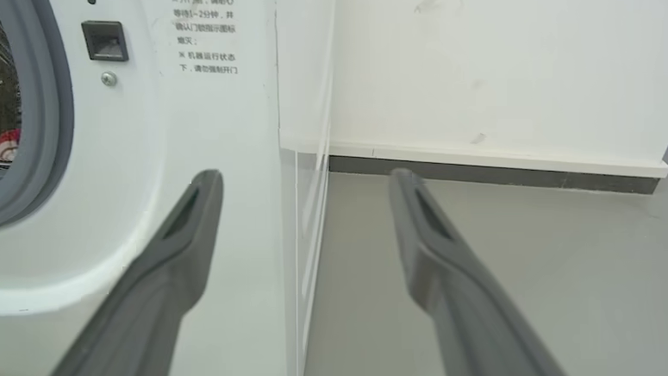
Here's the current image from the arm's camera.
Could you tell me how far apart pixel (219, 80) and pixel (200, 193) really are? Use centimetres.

12.8 centimetres

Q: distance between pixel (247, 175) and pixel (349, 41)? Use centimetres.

62.7 centimetres

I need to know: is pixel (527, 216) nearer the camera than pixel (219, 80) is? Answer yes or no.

No

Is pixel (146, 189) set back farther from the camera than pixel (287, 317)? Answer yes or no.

No

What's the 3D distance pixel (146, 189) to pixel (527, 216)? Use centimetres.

79.3 centimetres

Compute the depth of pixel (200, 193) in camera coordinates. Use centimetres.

9.7 centimetres

